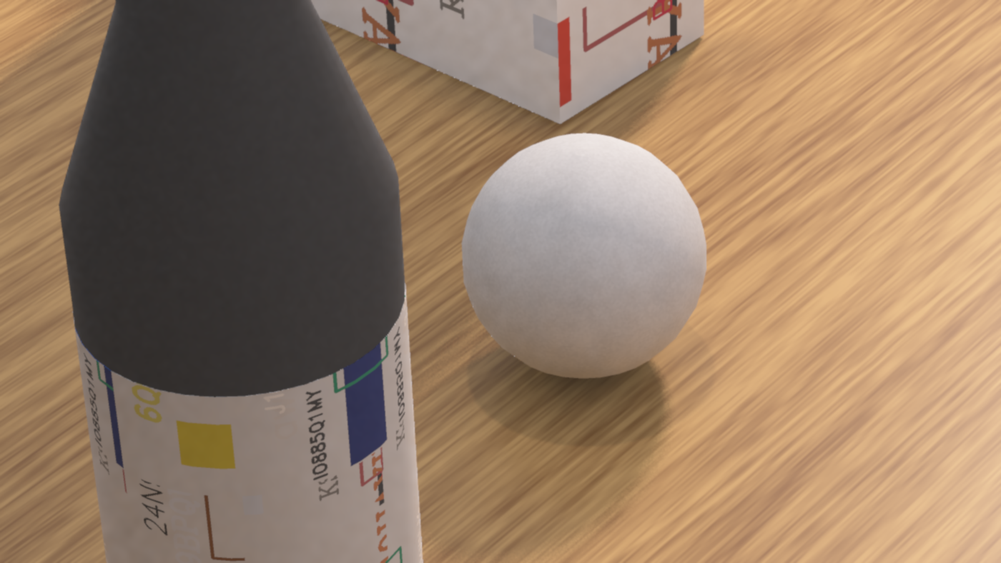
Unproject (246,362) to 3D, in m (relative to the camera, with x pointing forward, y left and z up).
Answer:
(0.545, 0.044, -0.014)

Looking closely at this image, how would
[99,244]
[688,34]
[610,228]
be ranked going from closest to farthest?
[99,244] → [610,228] → [688,34]

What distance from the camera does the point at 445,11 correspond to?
0.848 metres

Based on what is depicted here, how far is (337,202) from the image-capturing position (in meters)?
0.541

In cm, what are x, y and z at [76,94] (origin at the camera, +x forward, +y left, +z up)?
(85.9, 11.5, 5.1)

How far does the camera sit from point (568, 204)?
0.710 m

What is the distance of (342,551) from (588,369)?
0.159 m

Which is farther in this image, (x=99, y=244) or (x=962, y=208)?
(x=962, y=208)

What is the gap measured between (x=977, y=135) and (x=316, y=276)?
1.074 ft

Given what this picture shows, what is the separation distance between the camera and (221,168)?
0.531 m

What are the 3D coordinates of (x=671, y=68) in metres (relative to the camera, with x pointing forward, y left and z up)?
(0.860, -0.046, 0.058)

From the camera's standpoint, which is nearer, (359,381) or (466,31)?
(359,381)

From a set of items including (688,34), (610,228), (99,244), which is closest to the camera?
(99,244)

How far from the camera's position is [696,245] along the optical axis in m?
0.723

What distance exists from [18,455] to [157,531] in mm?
163

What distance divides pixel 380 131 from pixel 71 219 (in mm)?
293

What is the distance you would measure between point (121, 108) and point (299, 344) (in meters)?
0.051

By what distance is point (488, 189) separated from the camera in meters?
0.726

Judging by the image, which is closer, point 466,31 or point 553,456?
point 553,456

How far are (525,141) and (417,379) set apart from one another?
0.353 ft

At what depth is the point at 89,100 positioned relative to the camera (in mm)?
546

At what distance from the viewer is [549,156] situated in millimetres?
720

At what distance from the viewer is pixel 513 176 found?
72.1 centimetres
